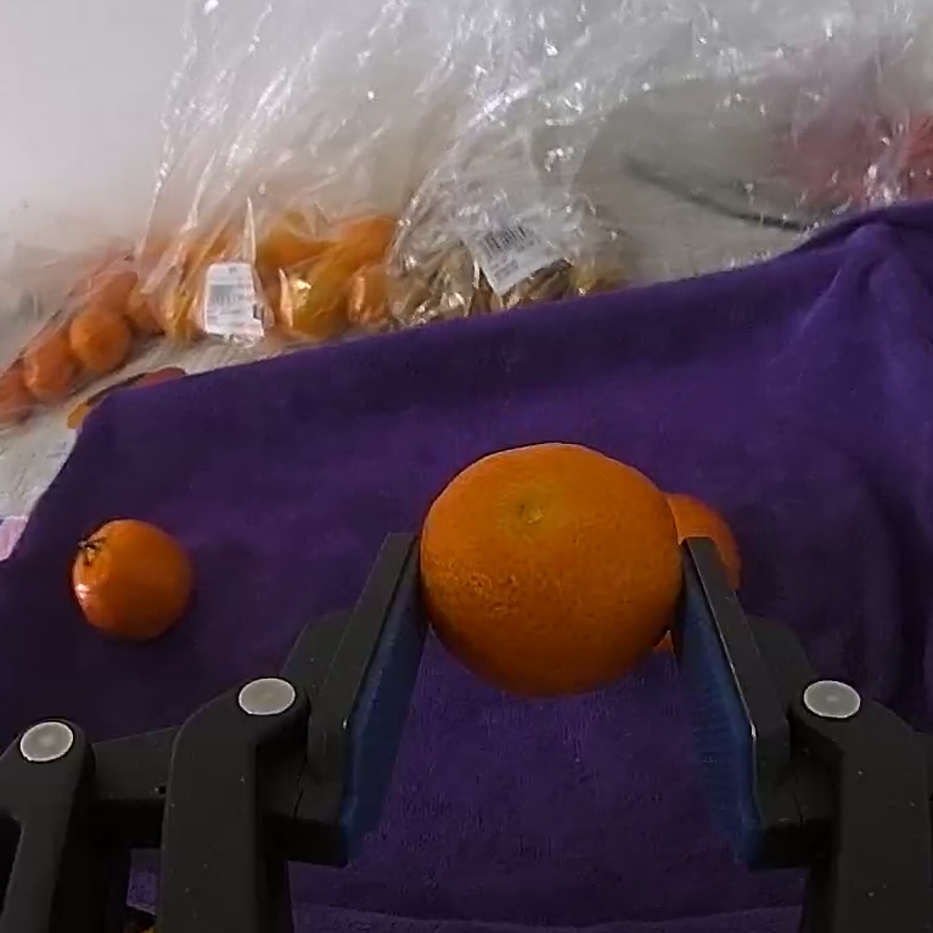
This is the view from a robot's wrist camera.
Q1. Turn this picture upside down. Is the small tangerine @ (131, 578) then on the left or right of the large orange @ (551, 566)?
A1. right

Q2. Imagine arms parked at each side of the frame. Which arm, left or right, would need to stretch more to reach the small tangerine @ (131, 578)?
A2. right

Q3. With one ping from a sonar on the camera, would it pick up the echo off the large orange @ (551, 566) after the one off the small tangerine @ (131, 578)?
A3. no

